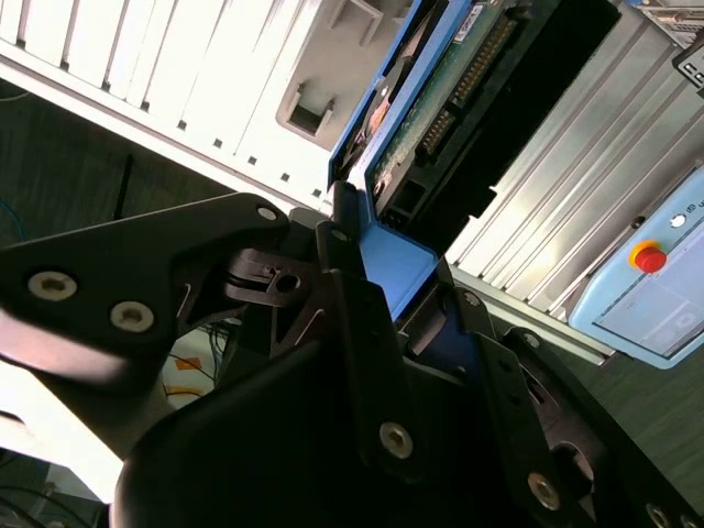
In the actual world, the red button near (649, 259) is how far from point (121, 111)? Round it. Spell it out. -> Fifty-nine centimetres.
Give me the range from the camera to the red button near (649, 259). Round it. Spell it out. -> Forty-eight centimetres.
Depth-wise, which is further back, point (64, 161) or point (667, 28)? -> Point (64, 161).
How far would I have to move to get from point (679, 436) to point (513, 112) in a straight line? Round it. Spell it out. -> Two hundred sixty-six centimetres.
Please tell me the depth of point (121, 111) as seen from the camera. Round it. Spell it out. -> Forty-five centimetres.
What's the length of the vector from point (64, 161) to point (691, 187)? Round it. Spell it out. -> One hundred fifty-one centimetres.
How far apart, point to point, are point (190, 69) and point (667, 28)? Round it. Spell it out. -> Forty-six centimetres.
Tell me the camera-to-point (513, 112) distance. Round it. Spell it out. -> Twelve centimetres.
